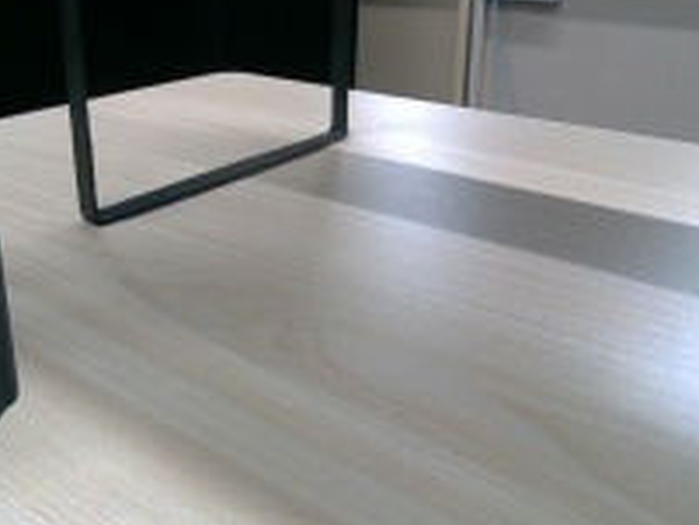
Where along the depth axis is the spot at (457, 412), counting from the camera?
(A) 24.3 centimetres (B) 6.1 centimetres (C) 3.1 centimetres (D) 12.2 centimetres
(A)
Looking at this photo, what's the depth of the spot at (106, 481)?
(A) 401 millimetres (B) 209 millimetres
(B)
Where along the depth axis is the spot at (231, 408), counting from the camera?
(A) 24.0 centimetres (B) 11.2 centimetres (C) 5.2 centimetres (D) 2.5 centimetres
(A)
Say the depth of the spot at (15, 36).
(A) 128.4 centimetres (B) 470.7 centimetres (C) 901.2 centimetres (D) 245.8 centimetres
(A)
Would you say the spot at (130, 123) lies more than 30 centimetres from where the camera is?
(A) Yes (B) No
(A)
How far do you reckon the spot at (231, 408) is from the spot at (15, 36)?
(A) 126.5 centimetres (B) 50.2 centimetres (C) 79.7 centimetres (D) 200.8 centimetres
(A)
